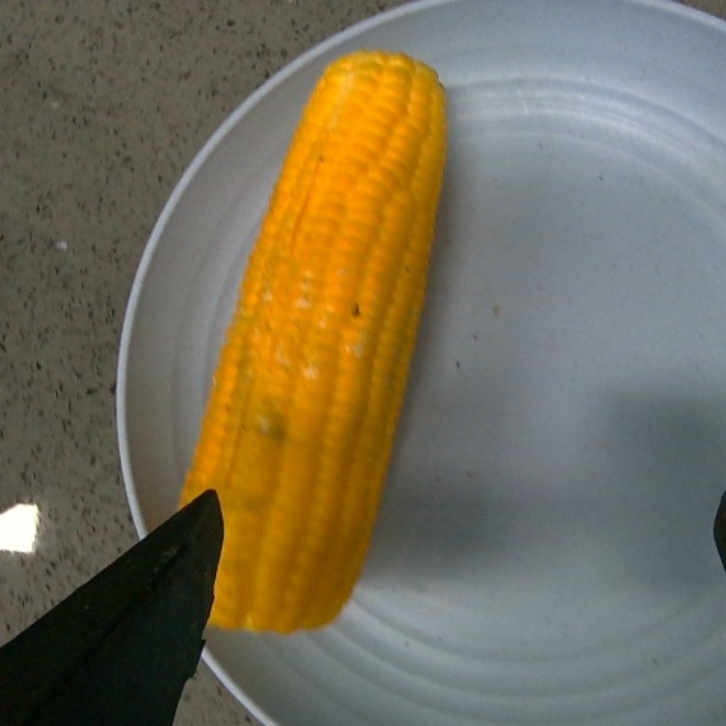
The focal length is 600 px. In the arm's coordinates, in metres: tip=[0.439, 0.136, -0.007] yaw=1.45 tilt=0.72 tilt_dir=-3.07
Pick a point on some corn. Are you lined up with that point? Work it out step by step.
Corn: at (312, 366)
Where the gripper would land if lowered straight down: (475, 493)
Offset right in the image ~ -0.036 m
Offset up in the image ~ 0.030 m
Image right, in the arm's axes = (cos(yaw), sin(yaw)) = (cos(1.45), sin(1.45)) = (0.121, 0.993)
Image up, in the arm's axes = (-sin(yaw), cos(yaw)) = (-0.993, 0.121)
Move = offset right * image right + offset up * image up = -0.036 * (0.121, 0.993) + 0.030 * (-0.993, 0.121) = (-0.034, -0.032) m
Target = tip + move = (0.439, 0.136) + (-0.034, -0.032) = (0.405, 0.104) m
Length of the move = sqrt((-0.034)**2 + (-0.032)**2) = 0.047 m
Lined up (within 0.02 m)? 0.047 >= 0.02, so no
